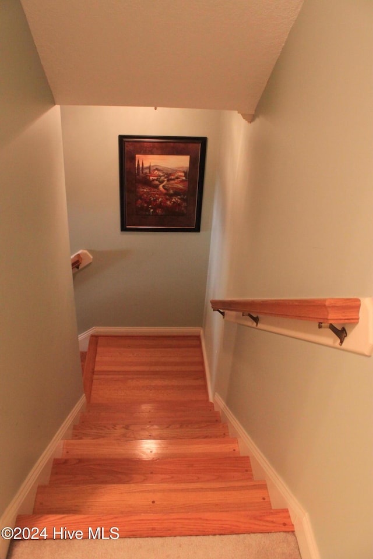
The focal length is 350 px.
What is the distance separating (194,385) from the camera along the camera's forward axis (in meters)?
3.56

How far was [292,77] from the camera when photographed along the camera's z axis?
1.34 m

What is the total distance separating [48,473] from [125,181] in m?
2.56

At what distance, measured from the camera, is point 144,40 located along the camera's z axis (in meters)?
1.44

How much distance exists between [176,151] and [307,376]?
267 centimetres

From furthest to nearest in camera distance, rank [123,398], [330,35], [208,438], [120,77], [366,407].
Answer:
[123,398], [208,438], [120,77], [330,35], [366,407]

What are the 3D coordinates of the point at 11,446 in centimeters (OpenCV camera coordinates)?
(-67, 64, 134)

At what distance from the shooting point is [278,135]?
1491mm

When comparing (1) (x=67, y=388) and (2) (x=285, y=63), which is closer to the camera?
(2) (x=285, y=63)

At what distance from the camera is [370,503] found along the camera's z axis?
859 millimetres

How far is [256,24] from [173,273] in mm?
2799

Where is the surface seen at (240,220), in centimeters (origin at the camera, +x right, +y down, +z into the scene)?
(34, -37, 221)

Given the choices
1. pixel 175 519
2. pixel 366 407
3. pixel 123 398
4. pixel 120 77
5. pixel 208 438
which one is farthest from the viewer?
pixel 123 398

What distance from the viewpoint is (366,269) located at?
0.85 m

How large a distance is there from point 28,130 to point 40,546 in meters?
1.55

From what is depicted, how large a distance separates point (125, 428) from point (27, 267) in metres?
1.40

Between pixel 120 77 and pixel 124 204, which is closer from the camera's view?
pixel 120 77

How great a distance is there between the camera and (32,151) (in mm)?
1500

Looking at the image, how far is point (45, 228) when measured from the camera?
1710 millimetres

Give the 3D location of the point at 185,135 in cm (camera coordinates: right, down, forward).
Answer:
(-1, -134, 327)

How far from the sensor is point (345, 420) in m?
0.96

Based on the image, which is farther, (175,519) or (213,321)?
(213,321)

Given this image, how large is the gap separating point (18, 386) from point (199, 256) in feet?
8.78
